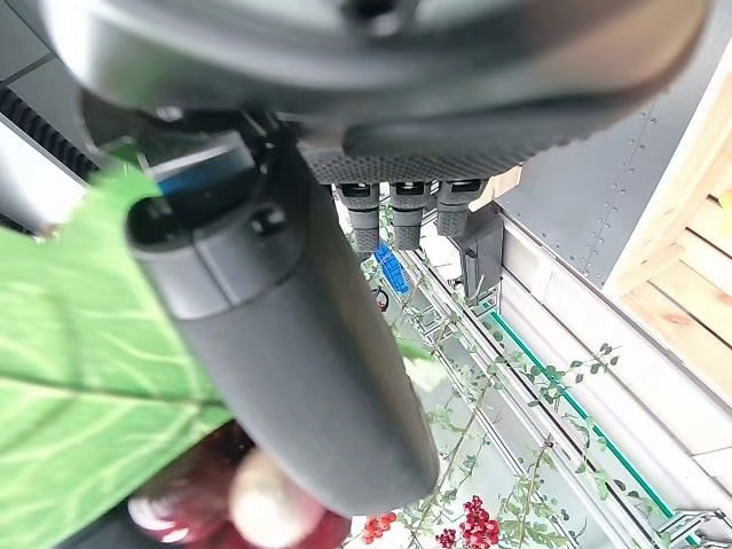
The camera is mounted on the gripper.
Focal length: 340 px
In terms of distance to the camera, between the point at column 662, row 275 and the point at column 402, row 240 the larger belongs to the point at column 662, row 275.
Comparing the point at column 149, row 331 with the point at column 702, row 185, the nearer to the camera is the point at column 149, row 331.
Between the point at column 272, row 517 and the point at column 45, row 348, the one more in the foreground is the point at column 45, row 348.
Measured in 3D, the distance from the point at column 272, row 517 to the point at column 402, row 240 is 0.141 meters.
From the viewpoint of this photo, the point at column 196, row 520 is 0.108 meters away.
